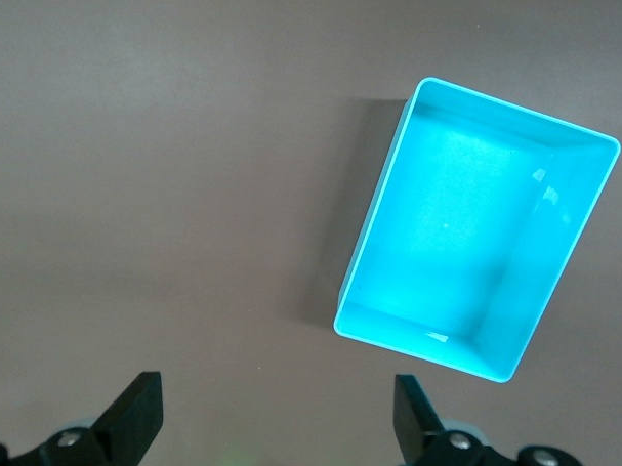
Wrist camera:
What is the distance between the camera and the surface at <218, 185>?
568 millimetres

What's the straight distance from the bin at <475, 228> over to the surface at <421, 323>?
162 millimetres

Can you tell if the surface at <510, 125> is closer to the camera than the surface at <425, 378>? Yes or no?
Yes

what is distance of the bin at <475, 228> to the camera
570 millimetres

